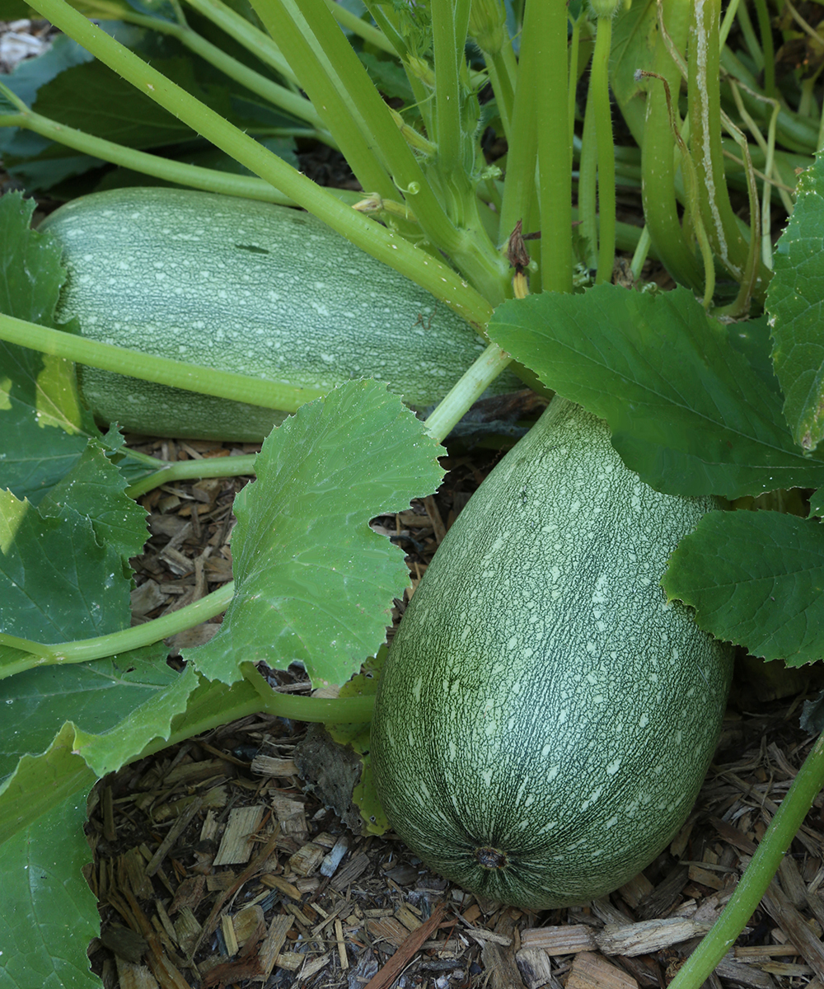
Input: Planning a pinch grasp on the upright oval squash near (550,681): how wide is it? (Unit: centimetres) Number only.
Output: 16
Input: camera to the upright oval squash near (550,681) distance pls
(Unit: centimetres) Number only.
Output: 64
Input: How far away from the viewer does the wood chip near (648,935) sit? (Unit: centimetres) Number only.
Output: 67
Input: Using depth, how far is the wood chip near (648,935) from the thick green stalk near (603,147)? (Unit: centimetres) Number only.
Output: 42
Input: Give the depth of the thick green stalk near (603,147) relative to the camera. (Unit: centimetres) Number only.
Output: 73
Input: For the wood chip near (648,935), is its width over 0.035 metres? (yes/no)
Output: no
